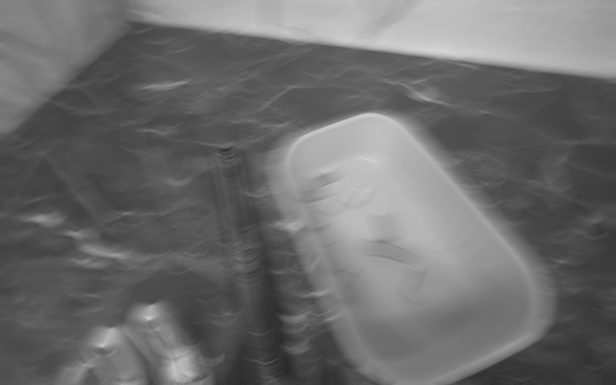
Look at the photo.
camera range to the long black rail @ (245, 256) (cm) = 27.5
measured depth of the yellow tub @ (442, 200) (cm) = 29.9
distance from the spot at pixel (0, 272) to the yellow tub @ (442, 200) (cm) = 53.2
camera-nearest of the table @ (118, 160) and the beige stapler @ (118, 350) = beige stapler
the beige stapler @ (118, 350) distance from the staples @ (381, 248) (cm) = 25.9
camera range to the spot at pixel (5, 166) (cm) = 37.4
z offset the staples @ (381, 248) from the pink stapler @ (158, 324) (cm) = 8.2
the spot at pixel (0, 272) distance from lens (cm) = 28.8
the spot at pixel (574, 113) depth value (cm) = 41.6
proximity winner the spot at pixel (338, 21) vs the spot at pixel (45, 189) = spot at pixel (45, 189)
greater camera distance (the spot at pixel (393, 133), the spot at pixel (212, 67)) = spot at pixel (212, 67)
